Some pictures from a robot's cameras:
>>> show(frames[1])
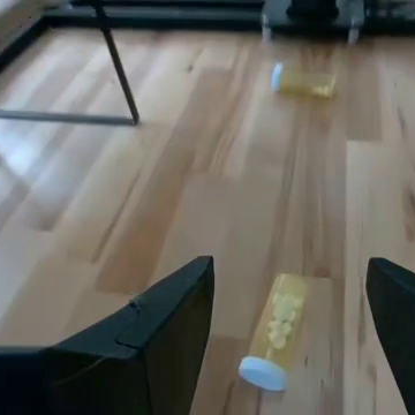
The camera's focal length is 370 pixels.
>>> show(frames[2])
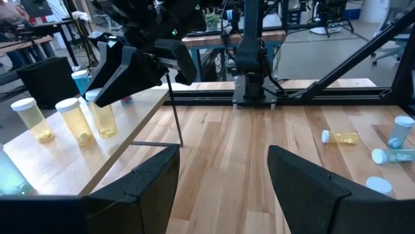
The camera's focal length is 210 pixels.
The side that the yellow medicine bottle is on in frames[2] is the left.
